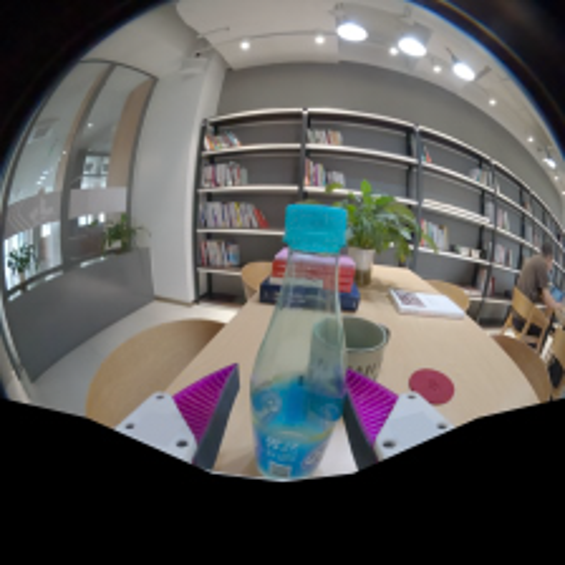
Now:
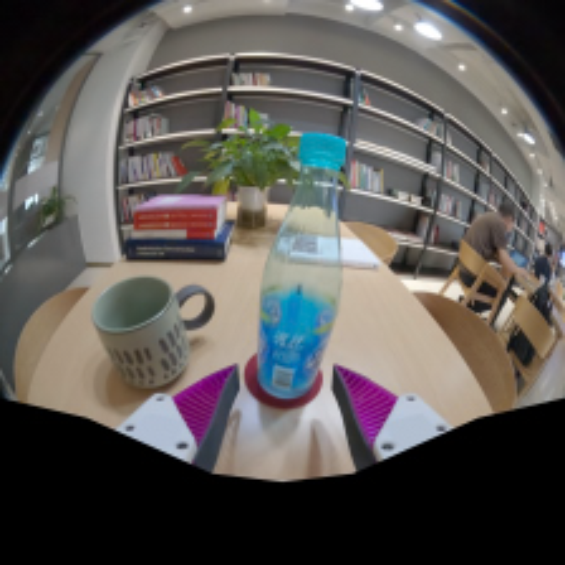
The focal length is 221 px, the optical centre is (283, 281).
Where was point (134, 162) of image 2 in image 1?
[215, 208]
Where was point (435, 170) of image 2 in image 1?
[489, 221]
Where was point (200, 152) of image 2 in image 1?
[282, 207]
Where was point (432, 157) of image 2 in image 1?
[485, 208]
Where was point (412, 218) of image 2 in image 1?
[472, 272]
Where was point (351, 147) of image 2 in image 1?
[420, 207]
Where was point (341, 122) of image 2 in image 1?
[407, 181]
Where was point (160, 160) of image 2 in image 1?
[241, 209]
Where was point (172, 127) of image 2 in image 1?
[251, 178]
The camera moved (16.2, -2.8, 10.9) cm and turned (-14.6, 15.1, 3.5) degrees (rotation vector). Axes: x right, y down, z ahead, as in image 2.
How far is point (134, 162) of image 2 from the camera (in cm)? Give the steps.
In image 1: (215, 208)
Lens distortion: too large to triangulate
Estimated depth: about 150.4 cm
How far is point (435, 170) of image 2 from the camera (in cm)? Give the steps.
In image 1: (489, 221)
Lens distortion: too large to triangulate
Estimated depth: about 159.6 cm
